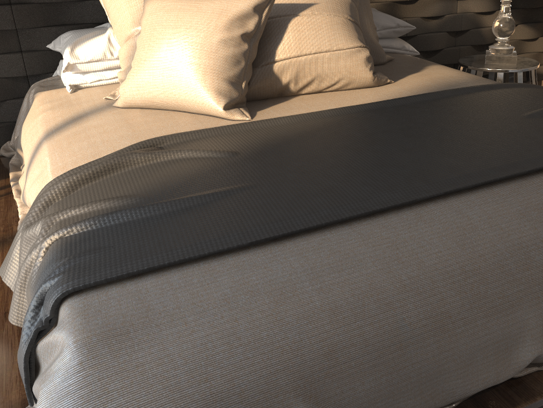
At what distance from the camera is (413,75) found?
87.0 inches

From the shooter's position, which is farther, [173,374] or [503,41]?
[503,41]

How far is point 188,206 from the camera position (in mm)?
1221

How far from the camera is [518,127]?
1.54m

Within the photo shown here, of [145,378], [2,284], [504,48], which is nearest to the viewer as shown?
[145,378]

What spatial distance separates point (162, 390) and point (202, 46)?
3.80 feet

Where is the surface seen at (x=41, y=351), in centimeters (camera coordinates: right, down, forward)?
(-40, 25, 105)

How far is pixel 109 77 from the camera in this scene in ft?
7.53

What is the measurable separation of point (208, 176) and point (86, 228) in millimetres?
289

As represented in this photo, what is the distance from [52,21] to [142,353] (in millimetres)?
2104

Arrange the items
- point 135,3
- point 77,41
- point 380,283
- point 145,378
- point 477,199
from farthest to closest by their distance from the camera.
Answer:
1. point 77,41
2. point 135,3
3. point 477,199
4. point 380,283
5. point 145,378

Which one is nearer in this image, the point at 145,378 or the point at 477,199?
the point at 145,378

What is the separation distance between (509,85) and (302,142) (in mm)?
918

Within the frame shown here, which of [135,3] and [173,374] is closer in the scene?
[173,374]

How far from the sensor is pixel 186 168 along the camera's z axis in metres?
1.40

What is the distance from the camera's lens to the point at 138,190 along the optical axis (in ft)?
4.33

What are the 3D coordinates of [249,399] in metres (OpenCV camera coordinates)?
(-0.03, 0.30, 0.91)

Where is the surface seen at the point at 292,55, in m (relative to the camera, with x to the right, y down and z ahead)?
(0.07, -0.50, 1.91)

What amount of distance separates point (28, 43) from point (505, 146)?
2.12 metres

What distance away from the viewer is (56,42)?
2518mm

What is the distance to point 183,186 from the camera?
1.31 metres

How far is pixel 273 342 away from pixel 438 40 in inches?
112

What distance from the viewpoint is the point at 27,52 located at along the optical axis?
2.60 meters
